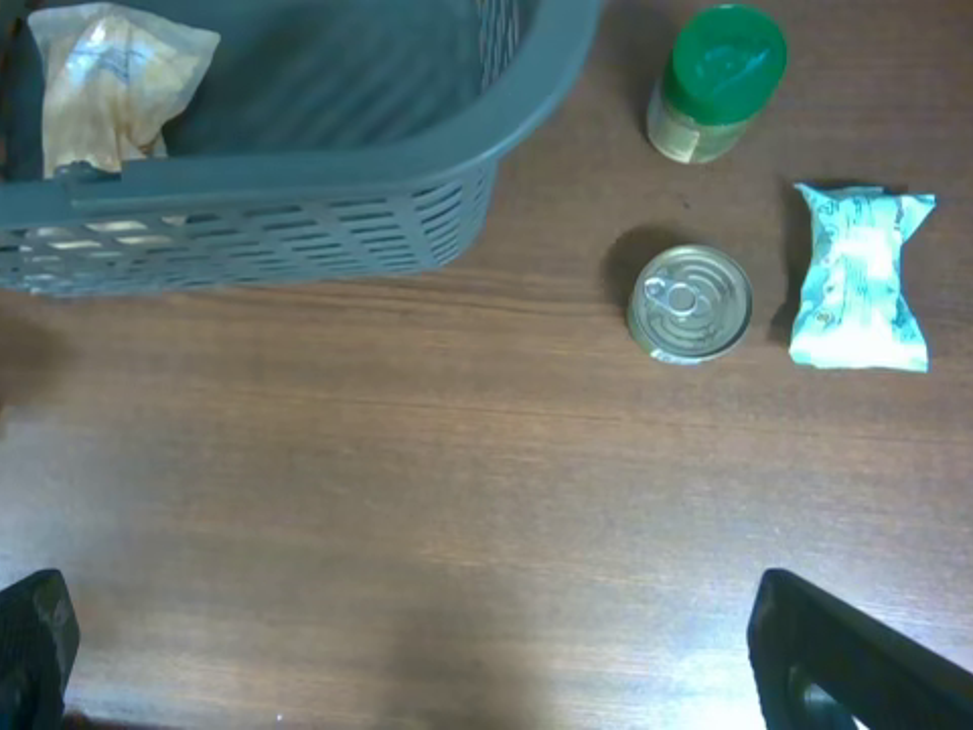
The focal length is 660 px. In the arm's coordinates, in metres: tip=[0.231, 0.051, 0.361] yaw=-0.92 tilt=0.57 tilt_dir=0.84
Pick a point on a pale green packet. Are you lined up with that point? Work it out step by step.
Pale green packet: at (856, 331)
Going straight down, the gripper lands at: (482, 483)
Offset right in the picture ≈ 0.239 m
Offset up in the picture ≈ 0.099 m
Picture right, in the arm's axes = (cos(yaw), sin(yaw)) = (cos(-0.92), sin(-0.92)) = (0.606, -0.796)
Picture up, in the arm's axes = (-sin(yaw), cos(yaw)) = (0.796, 0.606)
Move = offset right × picture right + offset up × picture up = 0.239 × (0.606, -0.796) + 0.099 × (0.796, 0.606) = (0.224, -0.130) m
Target = tip + move = (0.231, 0.051) + (0.224, -0.130) = (0.455, -0.079) m
Length of the move = √(0.224² + (-0.130)²) = 0.259 m
Lined up (within 0.02 m)? 0.259 ≥ 0.02, so no
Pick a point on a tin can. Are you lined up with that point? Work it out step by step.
Tin can: at (690, 305)
Going straight down, the gripper lands at: (482, 483)
Offset right in the picture ≈ 0.137 m
Offset up in the picture ≈ 0.117 m
Picture right, in the arm's axes = (cos(yaw), sin(yaw)) = (cos(-0.92), sin(-0.92)) = (0.606, -0.796)
Picture up, in the arm's axes = (-sin(yaw), cos(yaw)) = (0.796, 0.606)
Move = offset right × picture right + offset up × picture up = 0.137 × (0.606, -0.796) + 0.117 × (0.796, 0.606) = (0.176, -0.038) m
Target = tip + move = (0.231, 0.051) + (0.176, -0.038) = (0.407, 0.013) m
Length of the move = √(0.176² + (-0.038)²) = 0.180 m
Lined up (within 0.02 m)? 0.180 ≥ 0.02, so no
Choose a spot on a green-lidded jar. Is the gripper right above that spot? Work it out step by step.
Green-lidded jar: at (726, 67)
Going straight down, the gripper lands at: (482, 483)
Offset right in the picture ≈ 0.150 m
Offset up in the picture ≈ 0.249 m
Picture right, in the arm's axes = (cos(yaw), sin(yaw)) = (cos(-0.92), sin(-0.92)) = (0.606, -0.796)
Picture up, in the arm's axes = (-sin(yaw), cos(yaw)) = (0.796, 0.606)
Move = offset right × picture right + offset up × picture up = 0.150 × (0.606, -0.796) + 0.249 × (0.796, 0.606) = (0.289, 0.031) m
Target = tip + move = (0.231, 0.051) + (0.289, 0.031) = (0.520, 0.082) m
Length of the move = √(0.289² + 0.031²) = 0.291 m
Lined up (within 0.02 m)? 0.291 ≥ 0.02, so no
